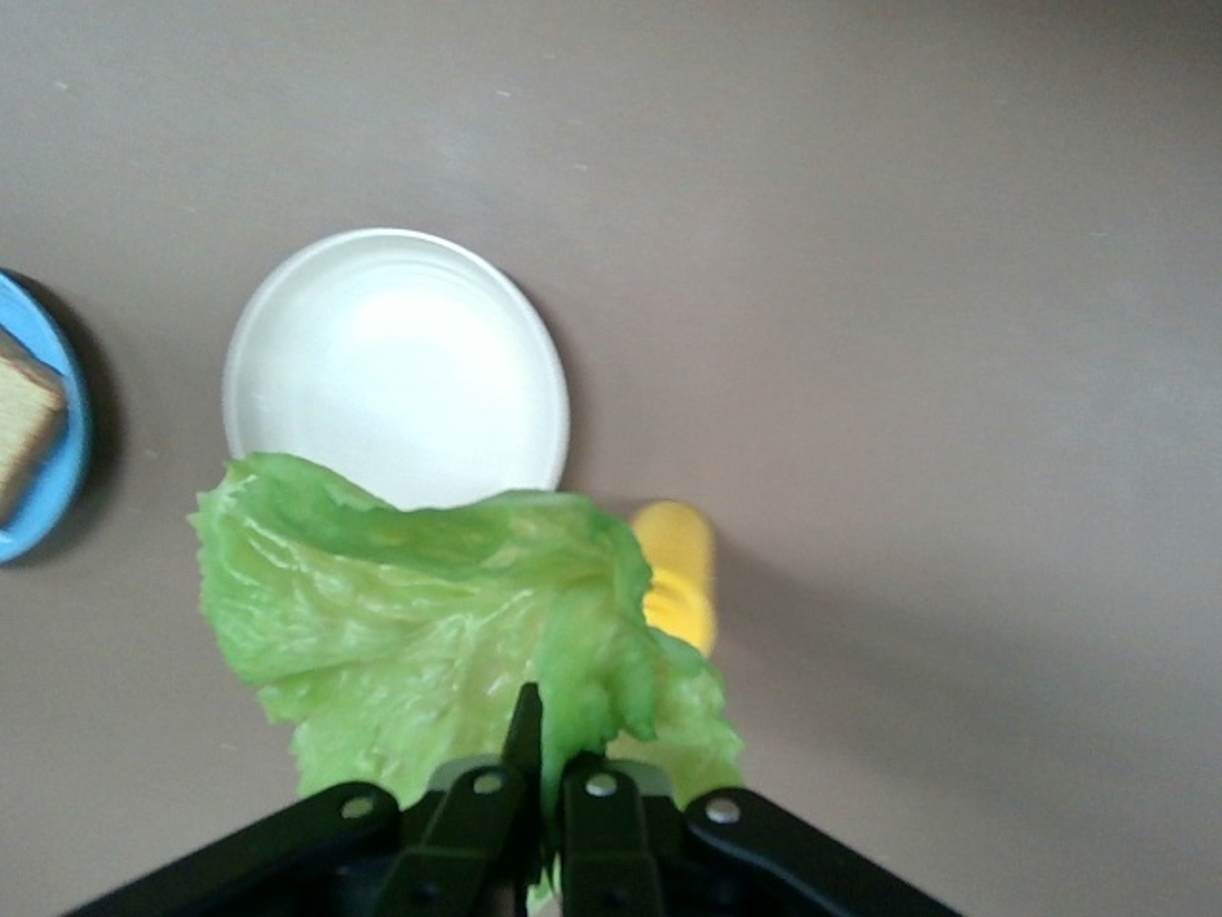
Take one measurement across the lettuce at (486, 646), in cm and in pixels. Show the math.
True size ≈ 12.0 cm
Opposite edges: (205, 614), (714, 672)
Size in pixels = √((714 - 205)² + (672 - 614)²) = 512 px
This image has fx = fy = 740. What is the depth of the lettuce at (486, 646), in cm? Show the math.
Distance = focal length × true size / size in pixels = 740 × 12.0 / 512 = 17.3 cm
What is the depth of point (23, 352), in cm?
45.3
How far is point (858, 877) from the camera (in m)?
0.095
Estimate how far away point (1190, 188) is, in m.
0.353
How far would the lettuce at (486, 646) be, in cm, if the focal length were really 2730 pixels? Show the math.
Distance = focal length × true size / size in pixels = 2730 × 12.0 / 512 = 64.0 cm
